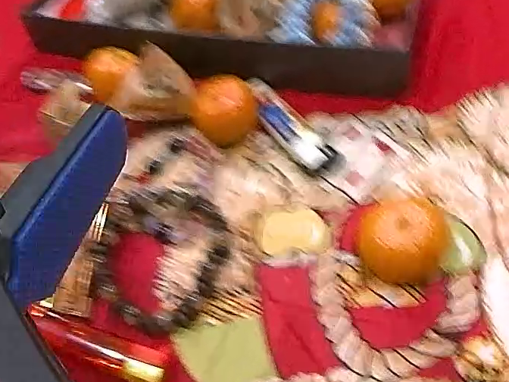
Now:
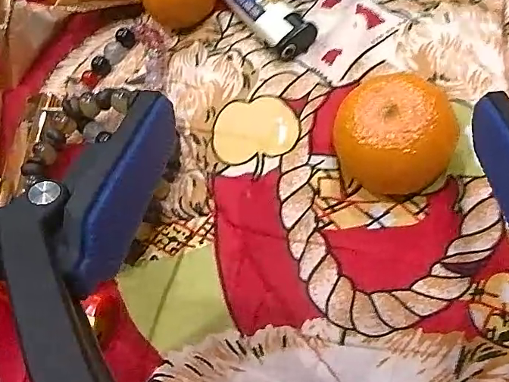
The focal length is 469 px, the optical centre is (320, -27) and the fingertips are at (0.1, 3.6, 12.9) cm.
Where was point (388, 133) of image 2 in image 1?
[401, 238]
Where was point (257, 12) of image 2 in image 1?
[292, 138]
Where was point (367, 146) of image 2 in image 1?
[385, 248]
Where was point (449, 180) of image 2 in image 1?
[442, 275]
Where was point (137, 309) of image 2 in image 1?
[193, 362]
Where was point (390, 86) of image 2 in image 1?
[402, 205]
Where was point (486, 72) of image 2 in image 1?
[473, 196]
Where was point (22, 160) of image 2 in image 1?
[92, 242]
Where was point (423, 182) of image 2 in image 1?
[423, 275]
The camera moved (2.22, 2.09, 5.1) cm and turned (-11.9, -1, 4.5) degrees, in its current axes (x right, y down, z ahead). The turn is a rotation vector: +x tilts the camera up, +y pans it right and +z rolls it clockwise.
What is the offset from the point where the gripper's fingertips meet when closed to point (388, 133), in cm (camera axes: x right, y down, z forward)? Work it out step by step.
In image 1: (401, 238)
Lens distortion: too large to triangulate
Estimated depth ≈ 12.6 cm
Right of the camera ≈ 1.9 cm
Down from the camera ≈ 4.5 cm
From the fingertips = (right, down, depth) - fingertips = (1.9, 4.5, 12.6) - (0.1, 3.6, 12.9) = (1.8, 0.9, -0.3) cm
Between the fingers? yes
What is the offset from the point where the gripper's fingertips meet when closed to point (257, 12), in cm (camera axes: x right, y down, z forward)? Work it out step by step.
In image 1: (292, 138)
Lens distortion: small
With the camera's turn undone = (292, 138) rotated by (11.9, 1, -4.5) degrees = (310, 36)
Parallax in x = 310 - 257 = 53 px
Pixels from centre = 310 - 320 = -10 px
Depth = (focal length × move right - pixels from centre × move ahead) / parallax = (469 × 2.22 - (-10) × 5.1) / 53 = (1041.18 - (-51)) / 53 = 1092.18 / 53 = 20.6 cm
Right of the camera = (x - centre x) × depth / focal length = (257 - 320) × 20.6 / 469 = -2.8 cm
Down from the camera = (y - centre y) × depth / focal length = (12 - (-27)) × 20.6 / 469 = 1.7 cm
From the fingertips = (right, down, depth) - fingertips = (-2.8, 1.7, 20.6) - (0.1, 3.6, 12.9) = (-2.9, -1.9, 7.7) cm
Between the fingers? no
